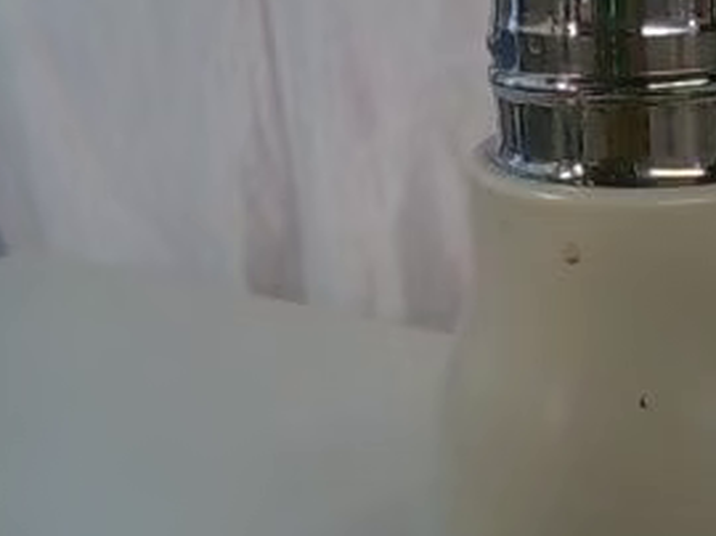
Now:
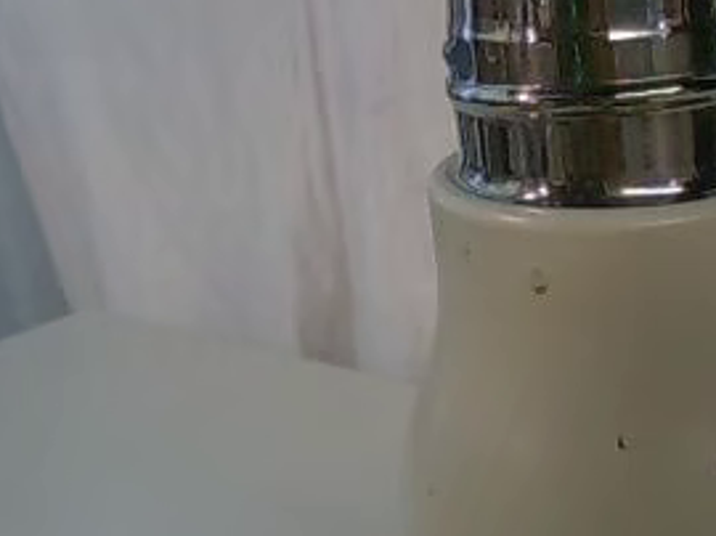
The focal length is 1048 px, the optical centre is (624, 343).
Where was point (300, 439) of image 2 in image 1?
[252, 370]
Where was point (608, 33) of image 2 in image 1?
moved
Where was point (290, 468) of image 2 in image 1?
[241, 398]
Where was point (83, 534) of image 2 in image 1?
[26, 462]
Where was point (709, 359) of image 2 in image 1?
moved
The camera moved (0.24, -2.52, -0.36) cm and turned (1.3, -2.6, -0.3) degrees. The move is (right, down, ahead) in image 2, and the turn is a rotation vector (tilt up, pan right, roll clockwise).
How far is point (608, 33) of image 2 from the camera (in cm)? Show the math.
In image 1: it moved, so can't triangulate
Depth by eye ≈ 10.5 cm
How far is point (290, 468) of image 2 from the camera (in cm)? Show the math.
In image 1: (241, 398)
Lens distortion: small
Without the rotation = (241, 398) rotated by (-1.3, 2.6, 0.3) degrees = (293, 419)
Parallax in y = 419 − 468 = -49 px
Pixels from centre = 419 − 343 = 76 px
Depth = (focal length × move down − pixels from centre × move ahead) / parallax = (1048 × (-2.52) − 76 × (-0.36)) / (-49) = (-2640.96 − (-27.36)) / (-49) = -2613.6 / (-49) = 53.3 cm
